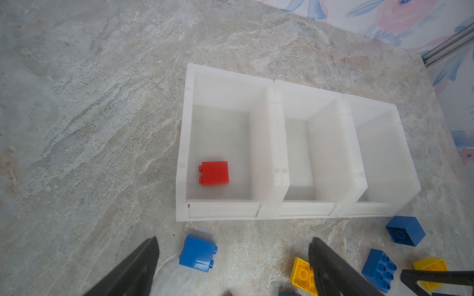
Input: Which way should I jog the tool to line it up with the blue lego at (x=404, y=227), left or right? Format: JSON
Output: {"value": "right"}
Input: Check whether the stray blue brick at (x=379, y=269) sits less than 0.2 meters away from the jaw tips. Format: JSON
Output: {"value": false}
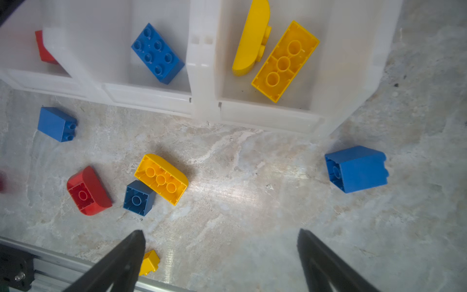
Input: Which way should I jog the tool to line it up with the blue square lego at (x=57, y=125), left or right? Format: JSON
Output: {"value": "left"}
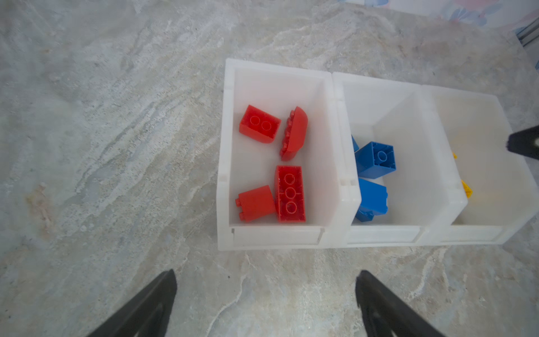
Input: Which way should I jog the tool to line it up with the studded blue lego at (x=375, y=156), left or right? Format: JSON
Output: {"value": "right"}
